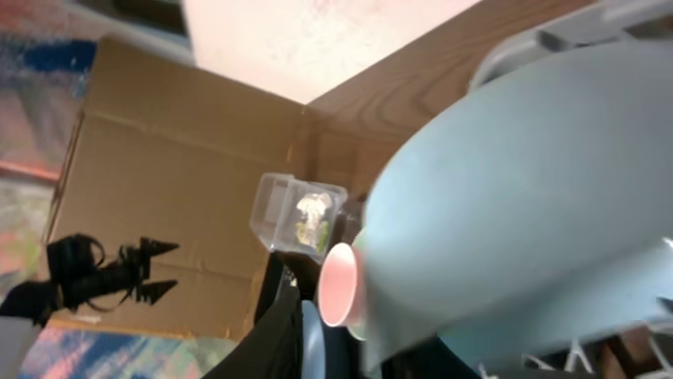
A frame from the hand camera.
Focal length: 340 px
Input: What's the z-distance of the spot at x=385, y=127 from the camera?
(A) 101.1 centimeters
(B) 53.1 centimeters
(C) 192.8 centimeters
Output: B
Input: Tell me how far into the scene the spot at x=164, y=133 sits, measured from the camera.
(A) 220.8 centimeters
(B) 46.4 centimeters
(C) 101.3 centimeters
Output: C
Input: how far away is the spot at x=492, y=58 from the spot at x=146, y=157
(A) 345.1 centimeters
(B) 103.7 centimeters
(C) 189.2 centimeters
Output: B
